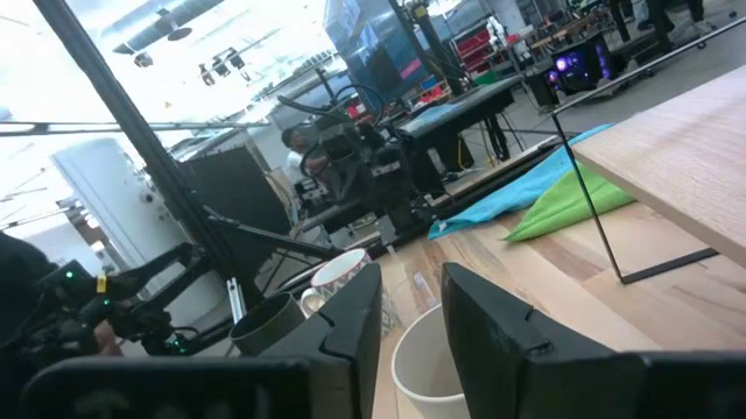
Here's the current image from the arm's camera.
Operator: Measured only along the gripper's pointing direction, how far away from the fingertips is the white patterned mug?
Robot: It's 33.2 centimetres.
Operator: How far ahead along the tool axis is the black cup from the TCP?
Robot: That'd be 23.3 centimetres.
Operator: Horizontal alignment with the black cup requires moving which way, left or right?
Robot: I'd say left.
